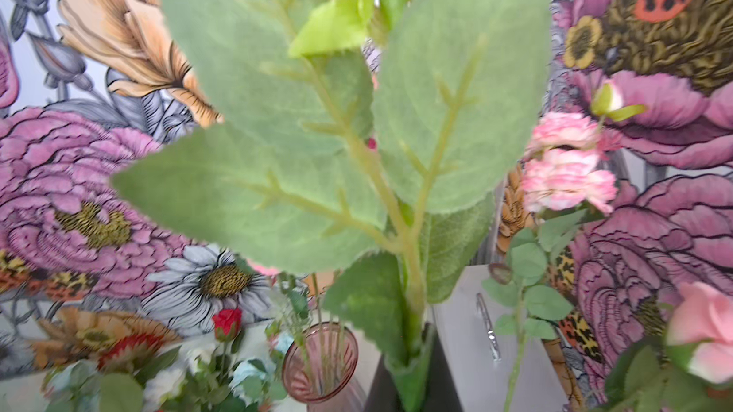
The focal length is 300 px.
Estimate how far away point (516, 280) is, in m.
0.289
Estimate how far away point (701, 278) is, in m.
0.280
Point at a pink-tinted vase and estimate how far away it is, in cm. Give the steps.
Location: (321, 385)
Endpoints: (283, 381), (355, 369)
Apparent span = √((355 - 283)² + (381 - 369)²) = 73 px
Physical span ≈ 9.3 cm
Depth = focal length × physical span / apparent span = 300 × 9.3 / 73 = 38.2 cm
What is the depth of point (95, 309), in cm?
58.4
